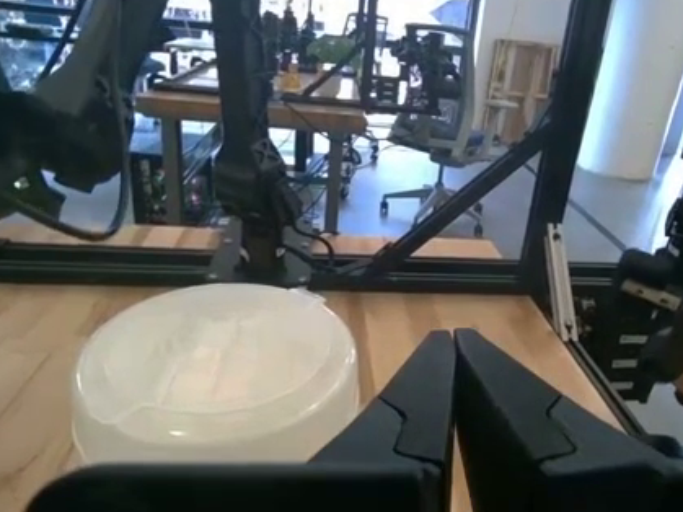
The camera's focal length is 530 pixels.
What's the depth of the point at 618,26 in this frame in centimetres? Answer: The estimated depth of the point at 618,26 from the camera is 375.5 centimeters.
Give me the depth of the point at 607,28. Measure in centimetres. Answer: The point at 607,28 is at a depth of 55.7 centimeters.
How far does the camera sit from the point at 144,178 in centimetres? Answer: The point at 144,178 has a depth from the camera of 246.1 centimeters.
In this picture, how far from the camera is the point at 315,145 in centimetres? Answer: Along the camera's viewing axis, the point at 315,145 is 348.1 centimeters out.
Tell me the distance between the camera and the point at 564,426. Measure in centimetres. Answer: The depth of the point at 564,426 is 6.3 centimeters.
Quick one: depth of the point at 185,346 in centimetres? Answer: The point at 185,346 has a depth from the camera of 20.2 centimeters.
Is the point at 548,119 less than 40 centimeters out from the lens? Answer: No
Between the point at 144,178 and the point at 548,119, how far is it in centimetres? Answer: Measured in 3D, the distance from the point at 548,119 to the point at 144,178 is 217.5 centimeters.
